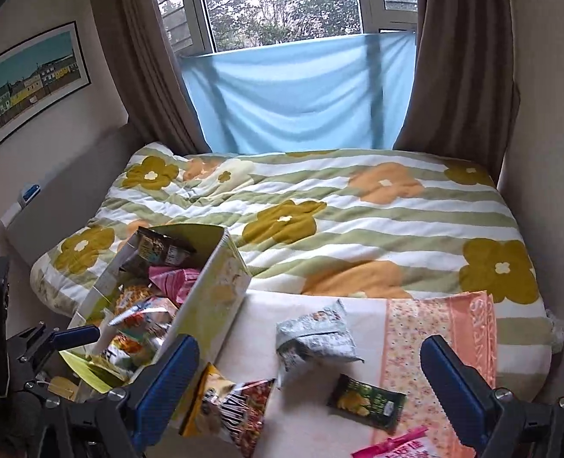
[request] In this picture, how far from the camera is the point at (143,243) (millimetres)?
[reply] 449 mm.
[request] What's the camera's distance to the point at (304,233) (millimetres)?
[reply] 878 mm.
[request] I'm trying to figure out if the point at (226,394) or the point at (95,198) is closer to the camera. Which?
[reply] The point at (226,394).
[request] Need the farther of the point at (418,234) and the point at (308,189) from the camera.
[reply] The point at (308,189).
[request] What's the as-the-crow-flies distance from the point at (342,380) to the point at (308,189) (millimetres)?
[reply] 840 mm.
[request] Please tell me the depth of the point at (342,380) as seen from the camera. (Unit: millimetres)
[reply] 326 mm.
